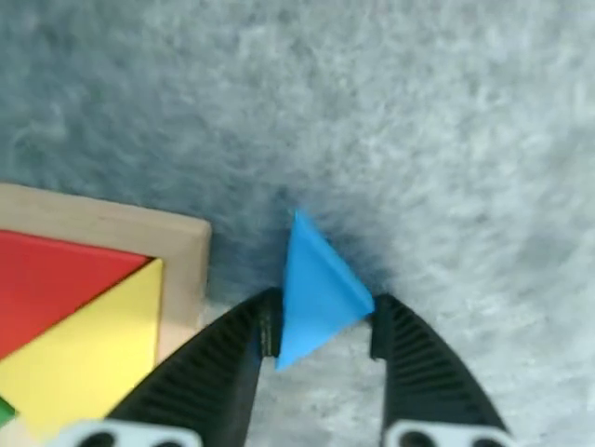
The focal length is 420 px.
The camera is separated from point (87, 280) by 109 millimetres.
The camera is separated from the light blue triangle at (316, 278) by 110 millimetres.
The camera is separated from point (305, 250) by 107 millimetres.
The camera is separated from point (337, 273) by 109 millimetres.
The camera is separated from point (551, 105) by 98 millimetres.
